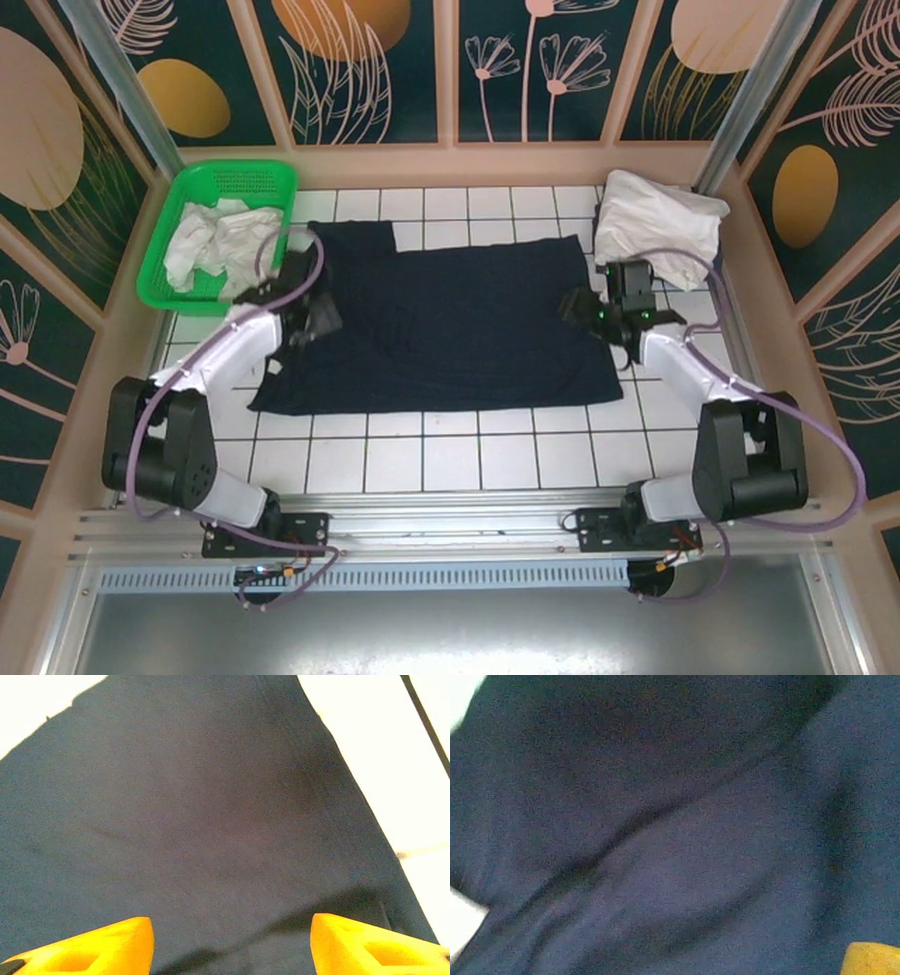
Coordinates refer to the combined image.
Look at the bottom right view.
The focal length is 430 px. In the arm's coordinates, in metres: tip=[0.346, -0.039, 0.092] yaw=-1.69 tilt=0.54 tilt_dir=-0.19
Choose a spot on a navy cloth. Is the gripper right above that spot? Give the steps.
Navy cloth: pixel (718, 760)
Going straight down, the gripper lands at: (624, 905)
Offset right in the image ≈ 0.039 m
Offset up in the image ≈ 0.059 m
Image right, in the arm's axes = (cos(yaw), sin(yaw)) = (cos(-1.69), sin(-1.69)) = (-0.119, -0.993)
Image up, in the arm's axes = (-sin(yaw), cos(yaw)) = (0.993, -0.119)
Move = offset right × image right + offset up × image up = 0.039 × (-0.119, -0.993) + 0.059 × (0.993, -0.119) = (0.054, -0.046) m
Goal = tip + move = (0.346, -0.039) + (0.054, -0.046) = (0.400, -0.085) m
Distance to move = √(0.054² + (-0.046)²) = 0.071 m
Lined up (within 0.02 m)? 0.071 ≥ 0.02, so no
